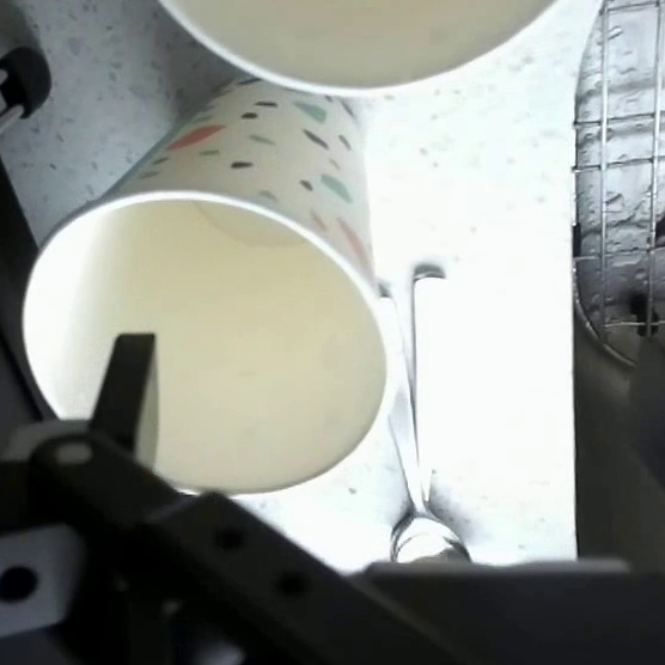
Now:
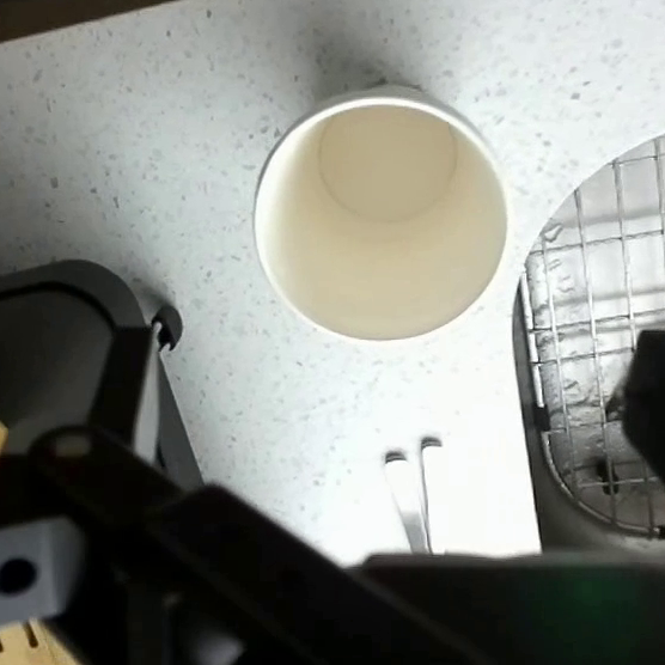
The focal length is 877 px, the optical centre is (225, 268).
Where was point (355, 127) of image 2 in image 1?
out of view
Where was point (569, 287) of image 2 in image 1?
[630, 66]
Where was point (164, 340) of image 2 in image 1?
[13, 99]
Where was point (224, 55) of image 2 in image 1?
out of view
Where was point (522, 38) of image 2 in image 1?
out of view
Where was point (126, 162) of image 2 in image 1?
out of view
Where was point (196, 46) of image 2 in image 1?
out of view
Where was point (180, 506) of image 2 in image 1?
on the gripper
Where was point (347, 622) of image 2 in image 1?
on the gripper
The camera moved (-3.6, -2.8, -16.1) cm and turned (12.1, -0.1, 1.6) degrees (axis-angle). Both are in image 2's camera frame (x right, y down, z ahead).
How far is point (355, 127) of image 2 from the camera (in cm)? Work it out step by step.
In image 1: out of view, so can't triangulate
Depth by eye ≈ 40.8 cm
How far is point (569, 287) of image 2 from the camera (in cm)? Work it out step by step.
In image 1: (630, 66)
Lens distortion: small
Without the rotation = (630, 66) rotated by (-12.1, 0.1, -1.6) degrees = (618, 244)
Disparity in x = 618 − 569 = 49 px
Pixels from centre = 618 − 225 = 393 px
Depth = (focal length × move right − pixels from centre × move ahead) / disparity = (877 × (-3.6) − 393 × (-16.1)) / 49 = (-3157.2 − (-6327.3)) / 49 = 3170.1 / 49 = 64.7 cm
